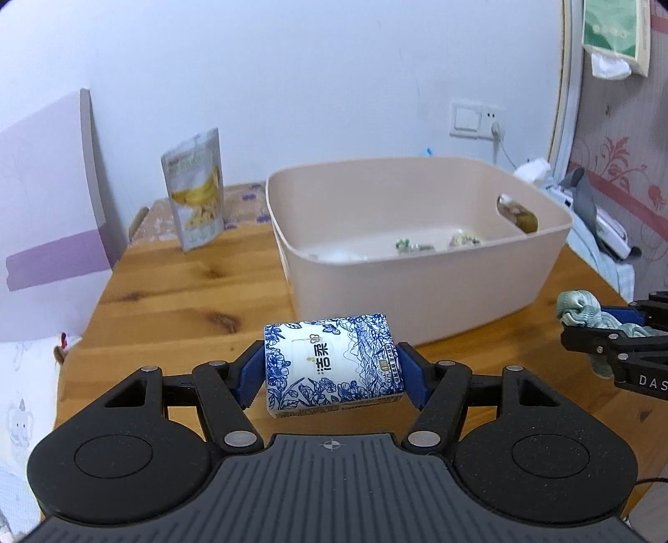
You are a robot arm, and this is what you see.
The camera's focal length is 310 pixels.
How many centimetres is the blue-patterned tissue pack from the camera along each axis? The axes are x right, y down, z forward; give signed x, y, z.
[0.0, 3.9, 13.1]
